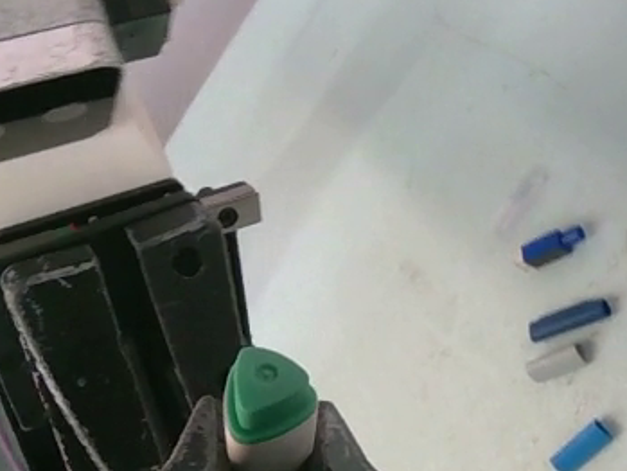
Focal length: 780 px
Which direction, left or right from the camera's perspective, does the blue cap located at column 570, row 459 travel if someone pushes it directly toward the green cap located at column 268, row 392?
left
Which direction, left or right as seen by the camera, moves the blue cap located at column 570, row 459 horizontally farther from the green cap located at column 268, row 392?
right
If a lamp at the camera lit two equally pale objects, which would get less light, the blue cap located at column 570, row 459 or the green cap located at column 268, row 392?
the blue cap
